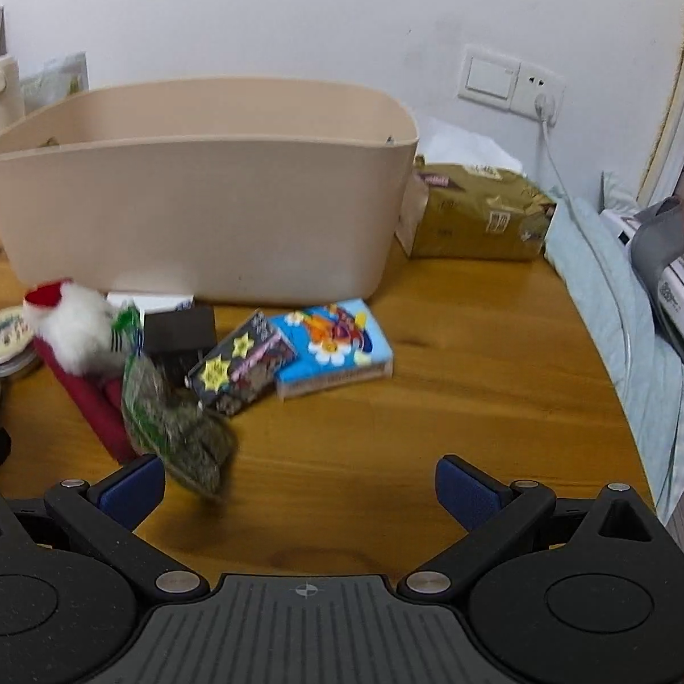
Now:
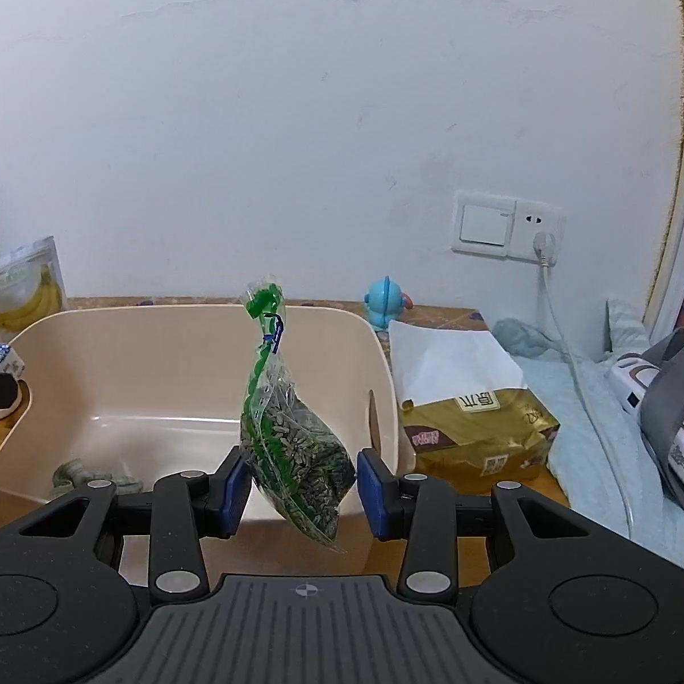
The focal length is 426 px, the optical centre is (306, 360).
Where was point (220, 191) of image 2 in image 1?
[246, 26]
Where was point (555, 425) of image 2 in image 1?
[553, 203]
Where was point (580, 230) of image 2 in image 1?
[580, 101]
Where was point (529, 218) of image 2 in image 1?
[532, 79]
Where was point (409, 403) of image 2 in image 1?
[421, 159]
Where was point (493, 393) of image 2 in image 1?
[495, 169]
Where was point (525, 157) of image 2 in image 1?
[532, 27]
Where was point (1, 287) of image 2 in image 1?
[31, 93]
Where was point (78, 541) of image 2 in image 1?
on the gripper
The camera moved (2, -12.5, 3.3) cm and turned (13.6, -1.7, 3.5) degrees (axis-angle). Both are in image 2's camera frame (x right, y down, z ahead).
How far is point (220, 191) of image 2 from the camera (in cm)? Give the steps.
In image 1: (246, 26)
Lens distortion: too large to triangulate
Depth by eye ≈ 54.8 cm
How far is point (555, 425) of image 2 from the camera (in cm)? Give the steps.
In image 1: (553, 203)
Lens distortion: too large to triangulate
Depth by eye ≈ 29.0 cm
